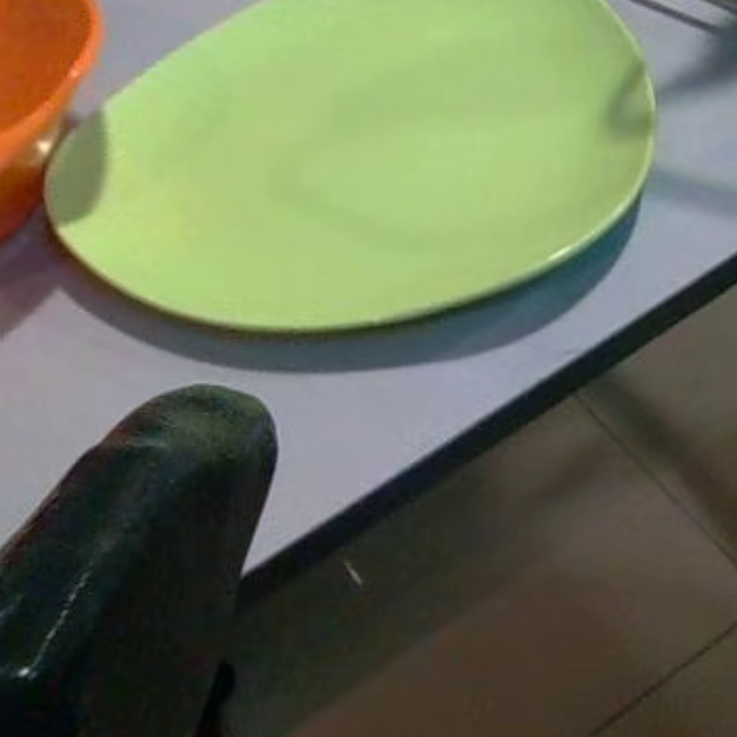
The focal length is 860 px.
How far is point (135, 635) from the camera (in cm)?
6.6
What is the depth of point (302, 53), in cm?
35.6
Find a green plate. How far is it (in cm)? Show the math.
Location: (407, 132)
Opposite edges: (81, 257), (635, 46)
Span in the image = √((635 - 81)² + (257 - 46)²) = 593 px
Actual span ≈ 20.9 cm
Distance from the camera = focal length × actual span / span in the image = 860 × 20.9 / 593 = 30.3 cm
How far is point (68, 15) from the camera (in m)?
0.335
